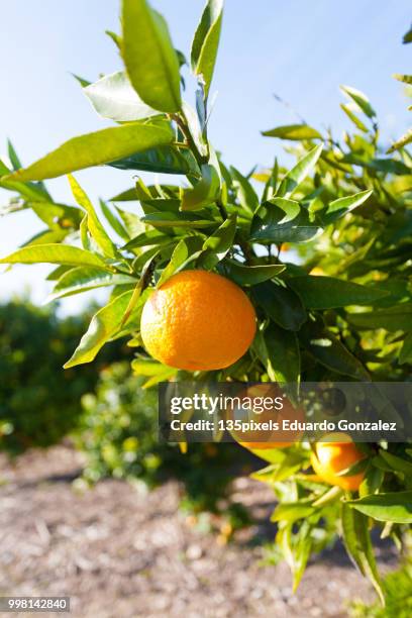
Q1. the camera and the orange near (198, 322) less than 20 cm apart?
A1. No

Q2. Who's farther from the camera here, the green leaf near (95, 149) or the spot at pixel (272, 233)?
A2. The spot at pixel (272, 233)

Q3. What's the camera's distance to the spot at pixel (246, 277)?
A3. 47.8 cm

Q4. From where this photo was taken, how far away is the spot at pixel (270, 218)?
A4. 49.0 cm

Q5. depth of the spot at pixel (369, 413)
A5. 55.7 cm

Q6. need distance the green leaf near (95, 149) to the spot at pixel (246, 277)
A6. 14.1 cm

